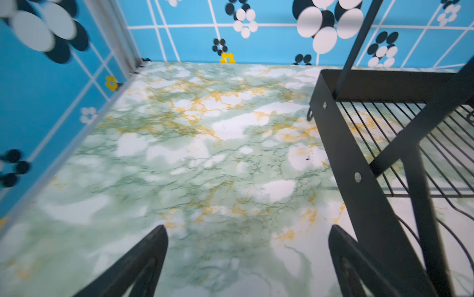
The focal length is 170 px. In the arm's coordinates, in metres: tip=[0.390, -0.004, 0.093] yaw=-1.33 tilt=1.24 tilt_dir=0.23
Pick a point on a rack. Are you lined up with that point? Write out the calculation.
Rack: pixel (358, 164)
Where the gripper would land if it went straight down: (243, 263)
Offset right in the image ≈ 0.103 m
Offset up in the image ≈ 0.059 m
Image right, in the arm's axes = (cos(yaw), sin(yaw)) = (cos(-1.33), sin(-1.33)) = (0.238, -0.971)
Image up, in the arm's axes = (-sin(yaw), cos(yaw)) = (0.971, 0.238)
Move = offset right × image right + offset up × image up = 0.103 × (0.238, -0.971) + 0.059 × (0.971, 0.238) = (0.082, -0.086) m
Target = tip + move = (0.390, -0.004) + (0.082, -0.086) = (0.472, -0.090) m
Length of the move = √(0.082² + (-0.086)²) = 0.119 m
Lined up (within 0.02 m)? 0.119 ≥ 0.02, so no
